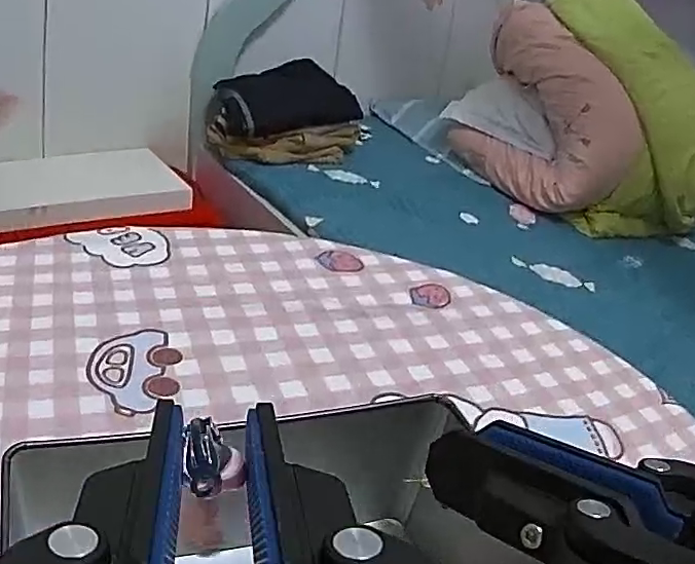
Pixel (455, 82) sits 194.8 centimetres from the camera.
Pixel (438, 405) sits 21.3 centimetres from the camera.
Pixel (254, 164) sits 137.6 centimetres from the camera.
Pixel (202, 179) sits 152.5 centimetres from the camera.
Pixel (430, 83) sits 189.2 centimetres from the camera.
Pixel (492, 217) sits 133.9 centimetres from the camera.
